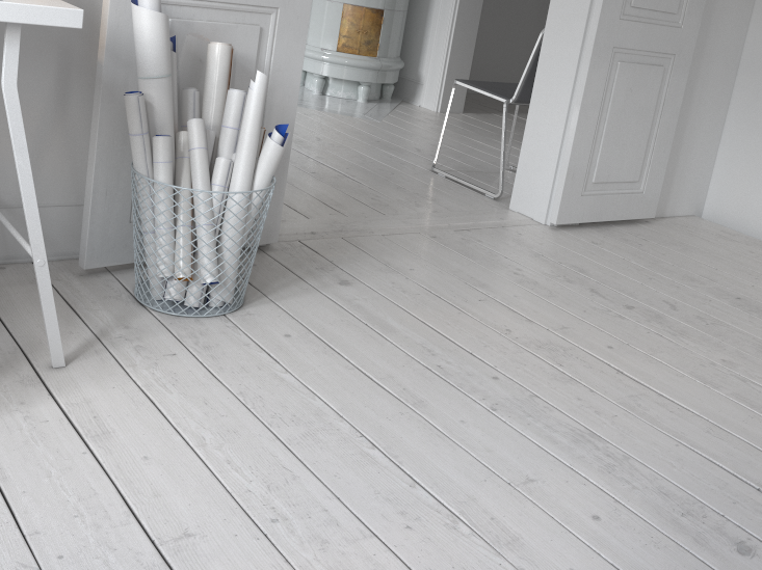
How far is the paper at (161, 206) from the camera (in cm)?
234.9
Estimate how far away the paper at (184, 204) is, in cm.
240.1
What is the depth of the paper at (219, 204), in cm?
245.0
